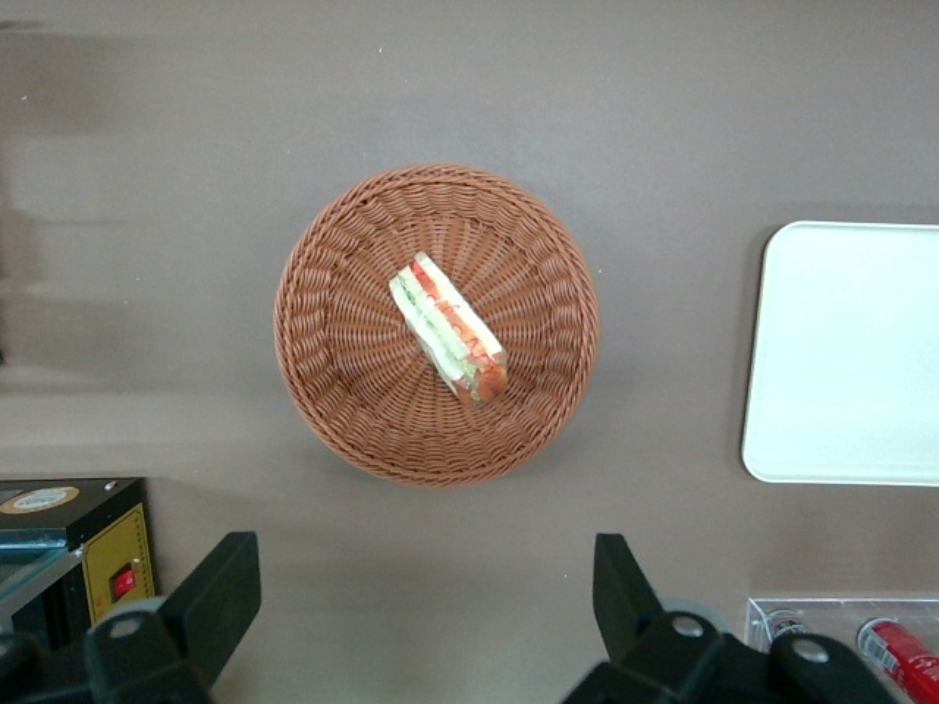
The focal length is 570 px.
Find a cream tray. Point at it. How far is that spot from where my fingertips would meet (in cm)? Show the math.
Where the fingertips would meet: pixel (431, 541), depth ~ 16.3 cm
Cream tray: pixel (850, 354), depth ~ 56.3 cm
Forward = object depth - fingertip depth = 56.3 - 16.3 = 40.0 cm
Right of the fingertips ~ 38.7 cm
Down from the fingertips ~ -5.8 cm
Total distance = sqrt(forward**2 + right**2 + down**2) = sqrt(40.0**2 + 38.7**2 + (-5.8)**2) = 56.0 cm
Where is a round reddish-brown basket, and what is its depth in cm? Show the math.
Position in the image: (338, 395)
Edge pixels: (275, 326), (597, 326)
Size in pixels = 597 - 275 = 322 px
Physical size ~ 28.9 cm
Distance = focal length * physical size / size in pixels = 570 * 28.9 / 322 = 51.2 cm
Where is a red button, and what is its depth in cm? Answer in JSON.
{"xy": [125, 583], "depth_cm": 54.3}
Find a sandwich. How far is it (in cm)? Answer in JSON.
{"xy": [446, 329], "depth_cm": 46.1}
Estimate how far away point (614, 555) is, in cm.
13.1
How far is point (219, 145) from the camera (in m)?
0.533
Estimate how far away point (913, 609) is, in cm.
61.5
